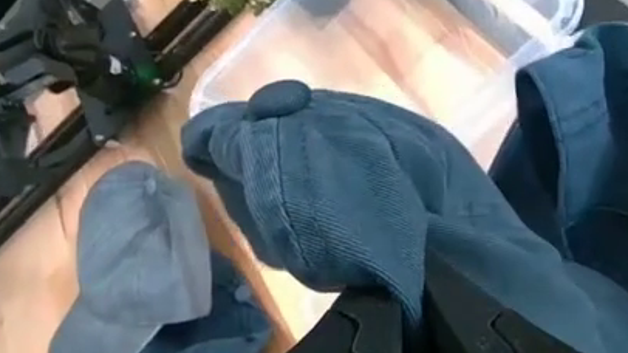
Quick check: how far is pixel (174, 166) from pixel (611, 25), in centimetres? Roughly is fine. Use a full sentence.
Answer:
The 3D distance between pixel (174, 166) and pixel (611, 25) comes to 50 cm.
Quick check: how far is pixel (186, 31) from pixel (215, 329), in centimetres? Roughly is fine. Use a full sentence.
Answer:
The 3D distance between pixel (186, 31) and pixel (215, 329) comes to 40 cm.
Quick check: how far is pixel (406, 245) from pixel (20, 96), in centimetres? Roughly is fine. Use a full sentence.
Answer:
The 3D distance between pixel (406, 245) and pixel (20, 96) comes to 50 cm.
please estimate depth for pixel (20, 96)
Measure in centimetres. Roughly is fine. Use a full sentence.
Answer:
The depth of pixel (20, 96) is 49 cm.
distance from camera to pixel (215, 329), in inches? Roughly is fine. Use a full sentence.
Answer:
Seen from the camera, pixel (215, 329) lies at a depth of 19 in.
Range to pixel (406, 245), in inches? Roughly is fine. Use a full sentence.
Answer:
The distance between the lens and pixel (406, 245) is 4 in.
